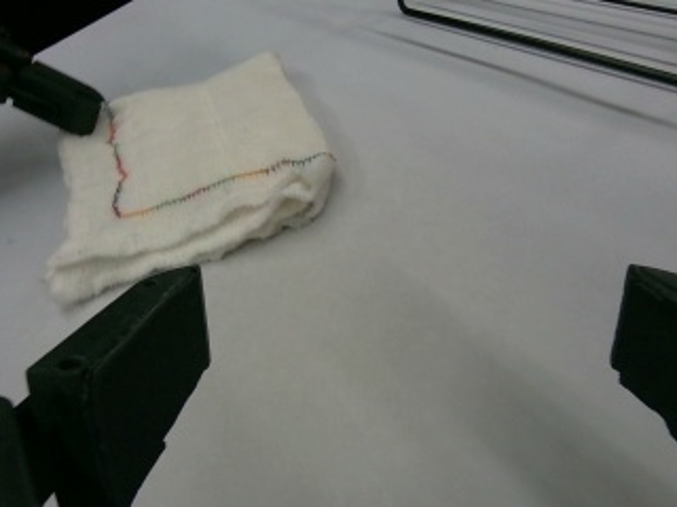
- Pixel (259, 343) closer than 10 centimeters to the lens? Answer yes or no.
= no
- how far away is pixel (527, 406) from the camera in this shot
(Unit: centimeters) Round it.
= 14
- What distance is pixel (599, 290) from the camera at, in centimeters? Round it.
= 15
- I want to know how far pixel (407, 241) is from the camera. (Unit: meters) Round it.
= 0.19
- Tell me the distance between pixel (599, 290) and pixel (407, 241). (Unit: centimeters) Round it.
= 7
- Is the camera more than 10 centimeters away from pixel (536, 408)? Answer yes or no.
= yes
